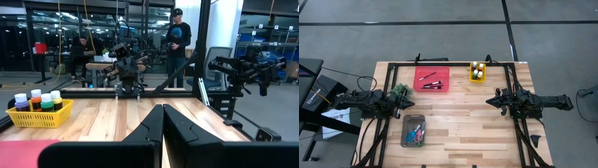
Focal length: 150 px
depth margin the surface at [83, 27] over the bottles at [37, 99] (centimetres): 391
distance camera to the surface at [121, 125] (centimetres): 51
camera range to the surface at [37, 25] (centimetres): 431
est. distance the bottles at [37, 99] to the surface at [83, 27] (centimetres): 457
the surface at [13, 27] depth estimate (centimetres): 435
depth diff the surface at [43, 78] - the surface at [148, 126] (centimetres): 419
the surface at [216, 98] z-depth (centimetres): 83
